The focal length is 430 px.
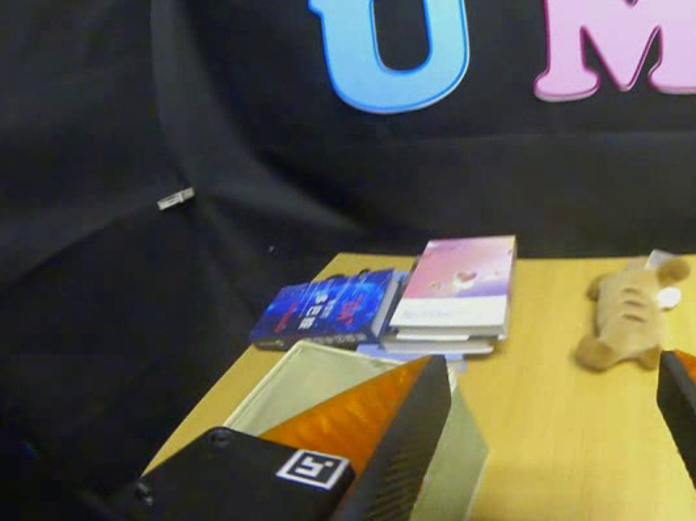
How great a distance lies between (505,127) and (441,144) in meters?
0.13

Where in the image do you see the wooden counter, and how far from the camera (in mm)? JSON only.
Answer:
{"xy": [557, 504], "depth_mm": 342}

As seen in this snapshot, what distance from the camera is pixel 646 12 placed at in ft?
1.50

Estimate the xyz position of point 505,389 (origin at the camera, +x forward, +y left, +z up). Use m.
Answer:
(0.518, -0.187, -0.199)

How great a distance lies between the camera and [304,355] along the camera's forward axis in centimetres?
46.2

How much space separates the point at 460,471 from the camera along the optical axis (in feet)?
1.21

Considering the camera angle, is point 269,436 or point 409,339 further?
point 409,339

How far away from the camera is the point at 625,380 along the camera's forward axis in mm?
441

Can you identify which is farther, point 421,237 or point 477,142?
point 421,237

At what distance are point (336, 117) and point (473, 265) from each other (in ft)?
1.50

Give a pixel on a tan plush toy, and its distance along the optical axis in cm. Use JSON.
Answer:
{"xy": [627, 314], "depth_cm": 46.1}

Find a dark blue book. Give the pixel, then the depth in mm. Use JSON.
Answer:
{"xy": [332, 309], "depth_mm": 709}

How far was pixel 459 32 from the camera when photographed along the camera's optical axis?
632mm

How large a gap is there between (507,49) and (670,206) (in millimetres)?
463

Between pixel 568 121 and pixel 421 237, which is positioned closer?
pixel 568 121

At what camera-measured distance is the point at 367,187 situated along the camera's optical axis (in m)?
0.91

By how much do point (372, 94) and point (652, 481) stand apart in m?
0.83

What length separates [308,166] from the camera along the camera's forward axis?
0.95m

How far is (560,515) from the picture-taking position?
329 millimetres

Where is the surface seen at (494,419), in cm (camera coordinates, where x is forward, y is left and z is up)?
(48.1, -15.7, -23.0)

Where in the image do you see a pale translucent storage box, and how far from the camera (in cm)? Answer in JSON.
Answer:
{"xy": [441, 504], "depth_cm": 32.7}
